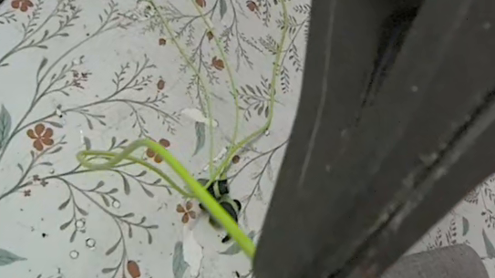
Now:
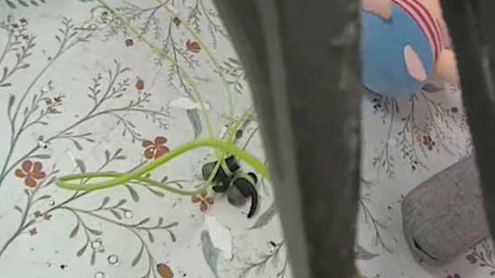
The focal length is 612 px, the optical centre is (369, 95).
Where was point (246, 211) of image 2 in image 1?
[222, 235]
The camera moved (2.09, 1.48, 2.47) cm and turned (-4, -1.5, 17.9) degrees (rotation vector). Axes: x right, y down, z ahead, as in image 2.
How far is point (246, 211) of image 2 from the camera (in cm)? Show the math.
Same point in image 1: (222, 235)
Lens distortion: small, but non-square pixels can throw off triangulation
Depth by eye ≈ 43.1 cm
